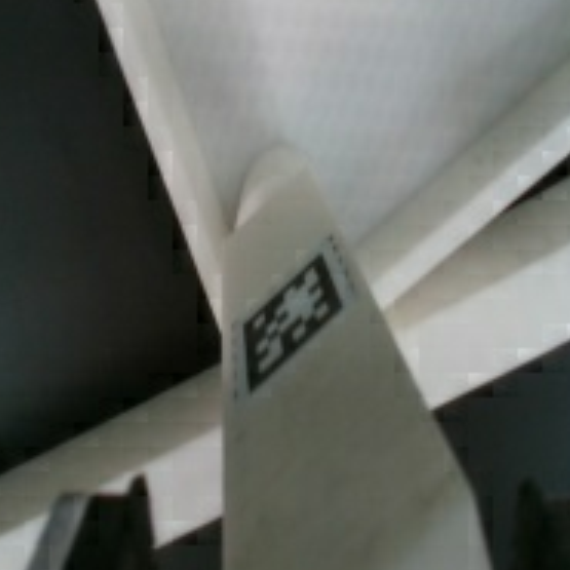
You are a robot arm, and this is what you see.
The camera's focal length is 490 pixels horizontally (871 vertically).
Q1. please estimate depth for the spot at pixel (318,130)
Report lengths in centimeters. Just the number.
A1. 17.8

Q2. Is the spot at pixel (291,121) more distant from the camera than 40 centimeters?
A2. no

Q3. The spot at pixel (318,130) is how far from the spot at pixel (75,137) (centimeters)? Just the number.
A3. 8.9

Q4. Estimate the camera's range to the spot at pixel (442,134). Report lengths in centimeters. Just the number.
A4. 17.8

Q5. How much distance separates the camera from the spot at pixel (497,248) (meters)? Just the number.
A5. 0.174

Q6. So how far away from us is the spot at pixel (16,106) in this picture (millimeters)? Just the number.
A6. 178

